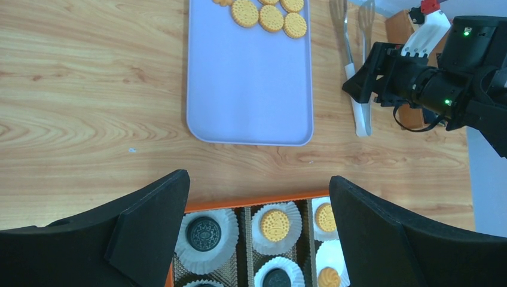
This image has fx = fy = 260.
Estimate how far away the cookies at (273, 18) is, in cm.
47.7
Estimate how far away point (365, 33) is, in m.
0.56
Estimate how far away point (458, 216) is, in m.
0.64
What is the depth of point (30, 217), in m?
0.29
